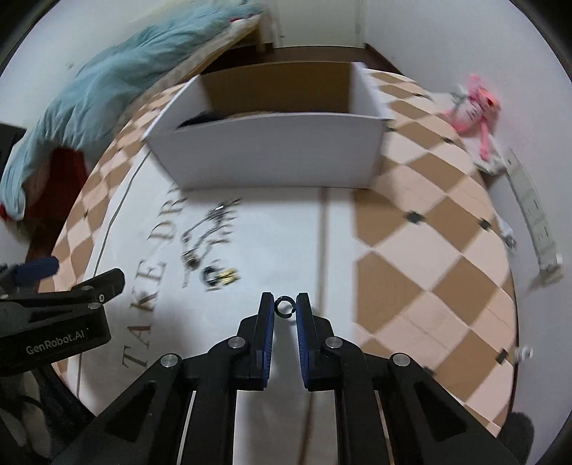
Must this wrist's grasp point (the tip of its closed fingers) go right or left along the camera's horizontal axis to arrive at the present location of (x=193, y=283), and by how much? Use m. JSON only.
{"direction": "left", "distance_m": 0.069}

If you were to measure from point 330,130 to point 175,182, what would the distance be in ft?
0.475

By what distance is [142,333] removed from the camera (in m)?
0.138

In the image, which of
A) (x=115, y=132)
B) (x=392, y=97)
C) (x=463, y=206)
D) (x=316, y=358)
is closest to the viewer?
(x=316, y=358)

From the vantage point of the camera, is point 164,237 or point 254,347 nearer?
point 254,347

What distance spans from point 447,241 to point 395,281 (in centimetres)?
6.3

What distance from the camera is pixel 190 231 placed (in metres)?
0.173

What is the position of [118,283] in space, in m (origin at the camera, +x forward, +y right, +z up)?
(0.124, -0.118, -0.029)

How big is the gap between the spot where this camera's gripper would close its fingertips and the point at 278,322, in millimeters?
16

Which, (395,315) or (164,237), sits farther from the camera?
(164,237)

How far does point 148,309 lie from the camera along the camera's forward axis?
0.147 m

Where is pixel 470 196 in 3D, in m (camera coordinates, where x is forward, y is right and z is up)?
(0.158, 0.186, 0.047)

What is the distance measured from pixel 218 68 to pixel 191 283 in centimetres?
214.2

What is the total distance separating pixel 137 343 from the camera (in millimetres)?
135

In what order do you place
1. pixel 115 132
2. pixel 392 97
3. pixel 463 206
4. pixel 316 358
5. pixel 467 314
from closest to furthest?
pixel 316 358 < pixel 467 314 < pixel 463 206 < pixel 392 97 < pixel 115 132

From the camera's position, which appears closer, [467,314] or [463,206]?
[467,314]

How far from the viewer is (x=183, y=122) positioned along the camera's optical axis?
0.171 m

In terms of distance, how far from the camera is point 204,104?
8.16 inches

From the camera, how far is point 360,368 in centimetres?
6.3

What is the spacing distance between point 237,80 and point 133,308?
0.249 m

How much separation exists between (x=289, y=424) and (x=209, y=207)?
178 mm

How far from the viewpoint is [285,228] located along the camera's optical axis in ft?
0.540

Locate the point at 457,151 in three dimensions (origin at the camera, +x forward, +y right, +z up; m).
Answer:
(0.185, 0.205, 0.109)

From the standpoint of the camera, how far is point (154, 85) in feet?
1.372

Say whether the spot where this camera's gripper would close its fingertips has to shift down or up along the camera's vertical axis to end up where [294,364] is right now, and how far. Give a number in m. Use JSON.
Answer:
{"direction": "down", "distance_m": 0.039}

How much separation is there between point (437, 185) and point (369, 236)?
9.8cm

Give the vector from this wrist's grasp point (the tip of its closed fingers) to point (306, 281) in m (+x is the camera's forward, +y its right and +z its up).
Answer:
(0.017, 0.014, 0.011)
